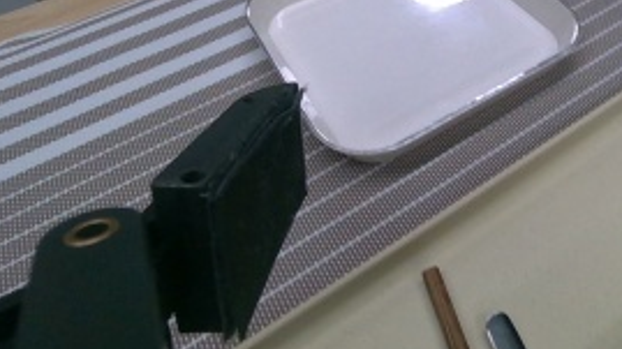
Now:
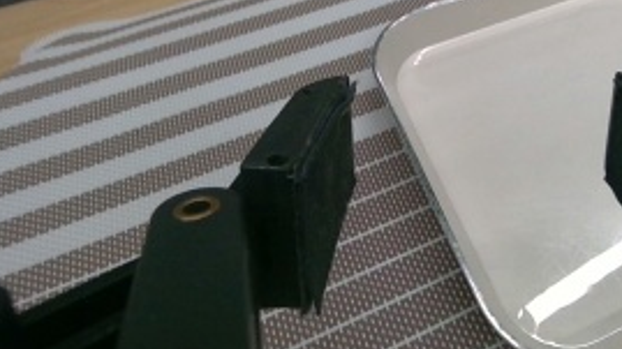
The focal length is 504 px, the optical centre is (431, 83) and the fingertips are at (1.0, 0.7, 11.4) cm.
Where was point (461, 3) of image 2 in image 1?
out of view
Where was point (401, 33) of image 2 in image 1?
out of view
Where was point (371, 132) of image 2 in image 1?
[245, 66]
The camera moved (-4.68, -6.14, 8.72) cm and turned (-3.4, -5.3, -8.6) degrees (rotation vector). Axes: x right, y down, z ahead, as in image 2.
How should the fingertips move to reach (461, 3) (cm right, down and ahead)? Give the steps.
In image 1: out of view, so can't triangulate
Depth ≈ 22.9 cm
Right of the camera = (x - centre x) * depth / focal length = (461 - 431) * 22.9 / 504 = 1.4 cm
Down from the camera = (y - centre y) * depth / focal length = (3 - 83) * 22.9 / 504 = -3.6 cm
Offset = (right, down, depth) - fingertips = (1.4, -3.6, 22.9) - (1.0, 0.7, 11.4) = (0.4, -4.3, 11.5) cm
Between the fingers? no
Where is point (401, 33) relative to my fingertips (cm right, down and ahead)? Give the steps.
In image 1: out of view, so can't triangulate
Depth ≈ 22.0 cm
Right of the camera = (x - centre x) * depth / focal length = (401 - 431) * 22.0 / 504 = -1.3 cm
Down from the camera = (y - centre y) * depth / focal length = (33 - 83) * 22.0 / 504 = -2.2 cm
Offset = (right, down, depth) - fingertips = (-1.3, -2.2, 22.0) - (1.0, 0.7, 11.4) = (-2.3, -2.9, 10.6) cm
Between the fingers? no
